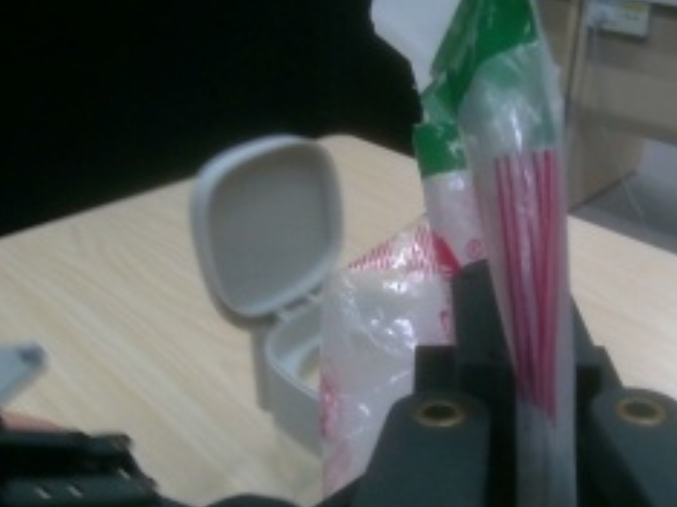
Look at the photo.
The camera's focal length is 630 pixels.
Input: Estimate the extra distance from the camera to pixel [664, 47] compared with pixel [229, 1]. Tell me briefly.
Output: Close to 0.473 metres.
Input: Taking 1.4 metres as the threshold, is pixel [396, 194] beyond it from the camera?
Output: No
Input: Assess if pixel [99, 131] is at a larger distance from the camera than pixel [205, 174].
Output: Yes
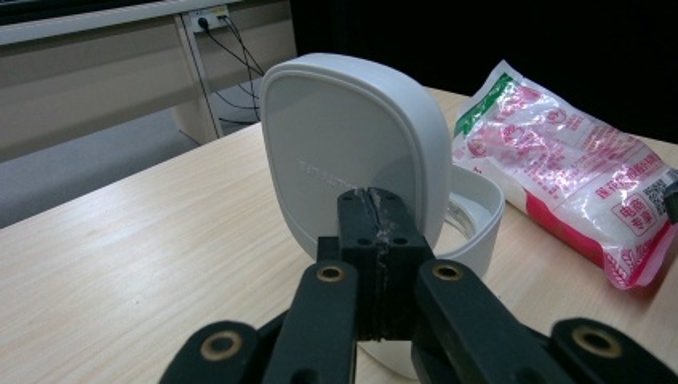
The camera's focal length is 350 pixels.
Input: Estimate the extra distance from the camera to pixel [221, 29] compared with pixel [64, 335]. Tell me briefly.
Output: Close to 1.250 metres.
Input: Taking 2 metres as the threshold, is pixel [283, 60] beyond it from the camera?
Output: No
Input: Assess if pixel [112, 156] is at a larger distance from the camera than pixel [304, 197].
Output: Yes
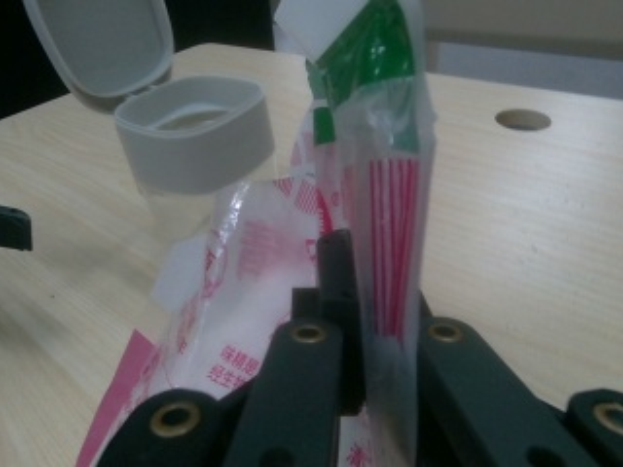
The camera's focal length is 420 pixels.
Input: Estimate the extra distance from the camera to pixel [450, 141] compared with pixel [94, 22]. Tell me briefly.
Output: Close to 0.173 metres.
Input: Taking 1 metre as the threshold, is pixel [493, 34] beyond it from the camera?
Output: Yes
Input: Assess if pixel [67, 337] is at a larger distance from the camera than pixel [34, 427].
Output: Yes
